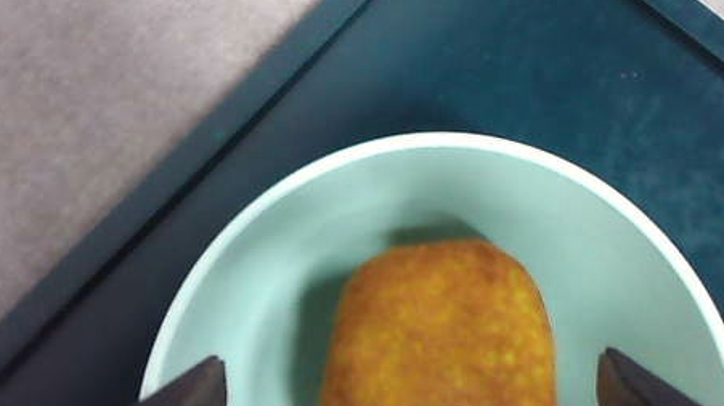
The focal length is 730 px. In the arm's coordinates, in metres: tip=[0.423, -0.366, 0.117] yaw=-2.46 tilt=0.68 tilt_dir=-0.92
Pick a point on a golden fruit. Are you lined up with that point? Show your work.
Golden fruit: at (435, 395)
Where the gripper would land, going straight down: (416, 387)
Offset right in the image ~ 0.004 m
Offset up in the image ~ -0.002 m
Image right, in the arm's axes = (cos(yaw), sin(yaw)) = (cos(-2.46), sin(-2.46)) = (-0.777, -0.630)
Image up, in the arm's axes = (-sin(yaw), cos(yaw)) = (0.630, -0.777)
Move = offset right * image right + offset up * image up = 0.004 * (-0.777, -0.630) + (-0.002) * (0.630, -0.777) = (-0.004, -0.001) m
Target = tip + move = (0.423, -0.366) + (-0.004, -0.001) = (0.419, -0.367) m
Distance to move = sqrt((-0.004)**2 + (-0.001)**2) = 0.004 m
Lined up (within 0.02 m)? 0.004 < 0.02, so yes
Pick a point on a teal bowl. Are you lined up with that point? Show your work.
Teal bowl: at (212, 296)
Where the gripper would land, going straight down: (416, 387)
Offset right in the image ~ -0.043 m
Offset up in the image ~ 0.018 m
Image right, in the arm's axes = (cos(yaw), sin(yaw)) = (cos(-2.46), sin(-2.46)) = (-0.777, -0.630)
Image up, in the arm's axes = (-sin(yaw), cos(yaw)) = (0.630, -0.777)
Move = offset right * image right + offset up * image up = -0.043 * (-0.777, -0.630) + 0.018 * (0.630, -0.777) = (0.045, 0.013) m
Target = tip + move = (0.423, -0.366) + (0.045, 0.013) = (0.468, -0.353) m
Distance to move = sqrt(0.045**2 + 0.013**2) = 0.047 m
Lined up (within 0.02 m)? 0.047 >= 0.02, so no
